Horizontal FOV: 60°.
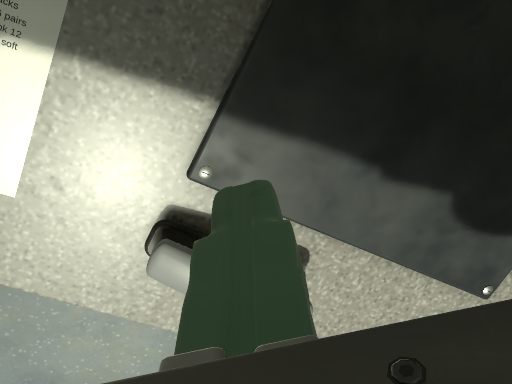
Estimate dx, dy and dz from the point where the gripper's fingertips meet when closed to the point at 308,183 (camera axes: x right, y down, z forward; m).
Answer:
(0.046, -0.013, 0.212)

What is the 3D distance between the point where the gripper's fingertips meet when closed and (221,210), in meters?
0.021

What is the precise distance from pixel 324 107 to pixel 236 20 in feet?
0.299

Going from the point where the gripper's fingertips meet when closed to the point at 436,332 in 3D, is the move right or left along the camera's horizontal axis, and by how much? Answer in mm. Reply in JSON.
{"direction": "right", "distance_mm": 27}

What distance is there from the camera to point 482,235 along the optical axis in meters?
0.420

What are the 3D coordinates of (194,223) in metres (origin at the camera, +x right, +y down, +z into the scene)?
(-0.052, 0.027, 0.374)

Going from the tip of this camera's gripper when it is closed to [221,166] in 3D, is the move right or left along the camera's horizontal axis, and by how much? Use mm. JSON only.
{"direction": "left", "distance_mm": 25}

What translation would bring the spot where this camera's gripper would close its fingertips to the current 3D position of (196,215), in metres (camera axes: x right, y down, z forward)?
(-0.048, 0.014, 0.219)

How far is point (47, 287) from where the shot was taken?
1.227 feet

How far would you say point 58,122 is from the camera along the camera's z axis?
12.64 inches

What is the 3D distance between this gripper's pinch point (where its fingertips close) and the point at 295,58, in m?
0.199

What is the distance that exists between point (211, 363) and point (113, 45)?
0.288 meters

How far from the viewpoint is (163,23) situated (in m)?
0.307

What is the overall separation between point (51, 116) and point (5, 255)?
0.124 m

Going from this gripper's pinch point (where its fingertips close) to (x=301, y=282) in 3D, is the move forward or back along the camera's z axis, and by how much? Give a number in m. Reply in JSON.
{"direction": "back", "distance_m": 0.057}

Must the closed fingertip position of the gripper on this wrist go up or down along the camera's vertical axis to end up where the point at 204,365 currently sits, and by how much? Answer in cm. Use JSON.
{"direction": "down", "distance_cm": 2.0}

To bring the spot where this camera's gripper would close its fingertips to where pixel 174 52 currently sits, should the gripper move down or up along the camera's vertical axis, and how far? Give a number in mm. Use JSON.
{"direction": "up", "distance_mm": 105}

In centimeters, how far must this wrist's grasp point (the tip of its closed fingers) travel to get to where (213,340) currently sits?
7.1

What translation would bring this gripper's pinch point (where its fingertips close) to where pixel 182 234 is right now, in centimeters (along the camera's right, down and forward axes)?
(-5.8, 2.9, 21.1)

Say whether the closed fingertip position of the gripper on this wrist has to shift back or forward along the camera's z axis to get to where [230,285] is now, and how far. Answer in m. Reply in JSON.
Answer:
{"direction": "back", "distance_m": 0.051}
